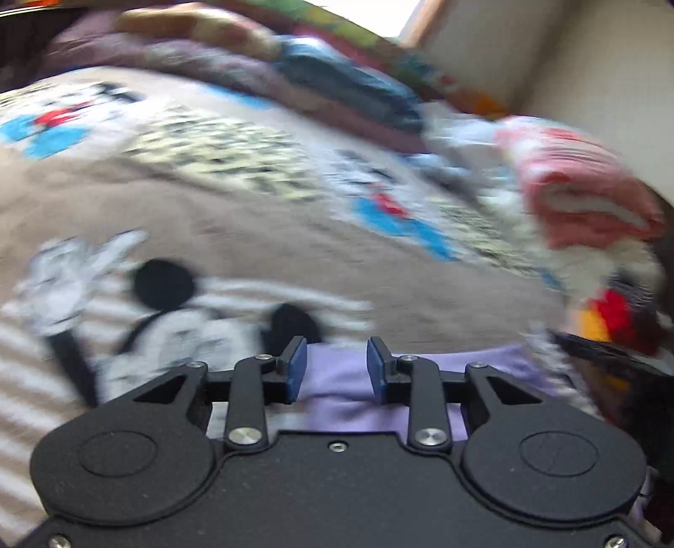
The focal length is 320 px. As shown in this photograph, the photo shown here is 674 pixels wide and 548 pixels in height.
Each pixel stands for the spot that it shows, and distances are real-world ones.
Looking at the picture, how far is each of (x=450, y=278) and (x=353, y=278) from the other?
0.132 meters

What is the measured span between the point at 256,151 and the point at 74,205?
24.4 centimetres

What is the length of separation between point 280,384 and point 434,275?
0.262 meters

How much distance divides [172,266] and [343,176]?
0.285 meters

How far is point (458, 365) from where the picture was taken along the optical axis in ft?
0.754

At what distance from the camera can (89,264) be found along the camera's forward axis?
0.557ft

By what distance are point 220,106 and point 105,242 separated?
0.393 m

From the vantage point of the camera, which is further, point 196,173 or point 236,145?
point 236,145

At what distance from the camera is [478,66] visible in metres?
1.289

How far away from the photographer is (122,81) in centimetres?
42.3

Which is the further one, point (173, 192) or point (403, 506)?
point (173, 192)

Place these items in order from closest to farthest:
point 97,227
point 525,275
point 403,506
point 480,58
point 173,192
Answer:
point 403,506 < point 97,227 < point 173,192 < point 525,275 < point 480,58

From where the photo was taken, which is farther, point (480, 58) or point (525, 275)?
point (480, 58)

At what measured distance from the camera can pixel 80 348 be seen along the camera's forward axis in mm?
130

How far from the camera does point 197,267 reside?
0.697 feet

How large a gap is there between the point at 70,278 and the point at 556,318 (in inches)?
22.83

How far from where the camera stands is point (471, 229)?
0.487 m

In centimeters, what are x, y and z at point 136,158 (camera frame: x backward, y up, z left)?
(-27.5, 12.3, 22.1)

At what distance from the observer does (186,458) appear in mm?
50

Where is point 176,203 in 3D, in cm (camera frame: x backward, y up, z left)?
(-25.2, 6.0, 14.6)

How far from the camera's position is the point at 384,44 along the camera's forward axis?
1019mm

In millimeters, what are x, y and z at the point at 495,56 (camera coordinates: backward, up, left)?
(-1253, 1167, -856)

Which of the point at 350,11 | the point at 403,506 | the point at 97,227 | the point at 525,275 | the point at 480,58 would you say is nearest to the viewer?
the point at 403,506
